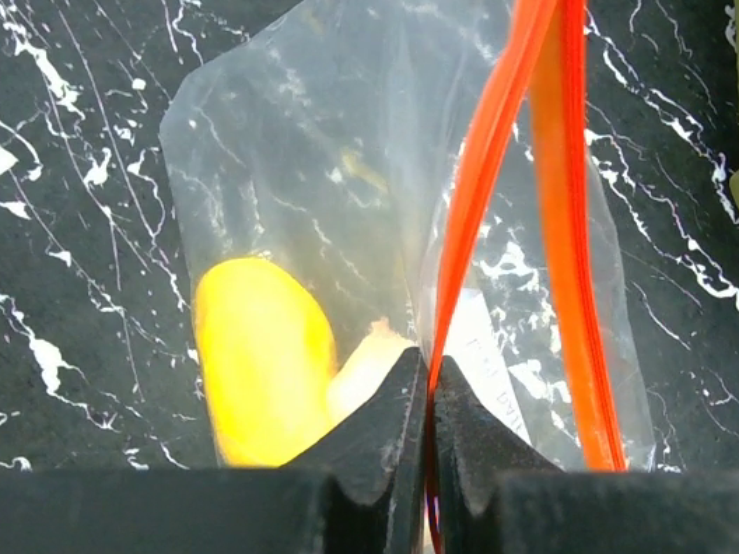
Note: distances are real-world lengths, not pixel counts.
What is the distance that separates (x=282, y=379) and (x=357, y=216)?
0.11m

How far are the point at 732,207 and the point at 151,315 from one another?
357 millimetres

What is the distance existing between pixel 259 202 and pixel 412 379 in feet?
0.81

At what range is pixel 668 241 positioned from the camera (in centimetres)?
36.2

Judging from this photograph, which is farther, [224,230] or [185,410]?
[224,230]

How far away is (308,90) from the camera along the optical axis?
37.1cm

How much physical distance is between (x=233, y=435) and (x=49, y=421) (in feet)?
0.29

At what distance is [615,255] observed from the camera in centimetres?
35.4

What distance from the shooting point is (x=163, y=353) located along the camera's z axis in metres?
0.32

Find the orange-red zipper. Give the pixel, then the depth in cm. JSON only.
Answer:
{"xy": [479, 178], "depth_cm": 12.4}

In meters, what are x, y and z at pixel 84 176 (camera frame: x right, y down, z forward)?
(-0.146, -0.052, 0.333)

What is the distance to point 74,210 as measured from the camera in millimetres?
328

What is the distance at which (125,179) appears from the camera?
334 millimetres

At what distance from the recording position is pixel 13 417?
303mm

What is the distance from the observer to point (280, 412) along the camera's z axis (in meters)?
0.29

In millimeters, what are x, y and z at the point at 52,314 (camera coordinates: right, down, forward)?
(-155, 19, 316)

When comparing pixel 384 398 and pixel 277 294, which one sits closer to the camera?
pixel 384 398

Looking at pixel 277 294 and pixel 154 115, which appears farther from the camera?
pixel 154 115
